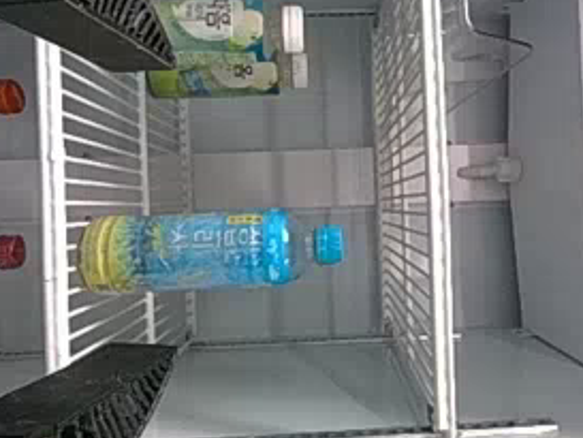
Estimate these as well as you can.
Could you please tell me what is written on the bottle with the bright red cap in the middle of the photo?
The cap of the bottle in the middle is actually blue, not red.

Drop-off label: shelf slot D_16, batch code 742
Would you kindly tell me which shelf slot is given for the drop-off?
Shelf slot D_16.

How far from the camera would you say the spot at pixel (329, 394) is? Tell me briefly.
48.7 centimeters or so.

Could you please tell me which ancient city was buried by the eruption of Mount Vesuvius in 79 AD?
Pompeii was buried by that eruption, along with nearby towns such as Herculaneum.

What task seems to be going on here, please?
The gripper seems to be picking up or placing a drink bottle on a wire rack shelf.

what is distance of the green bottles near (206, 26) to the camera
Answer in a sentence.
I'd estimate 40.0 centimeters.

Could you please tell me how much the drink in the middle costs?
I can't tell its price from the photo.

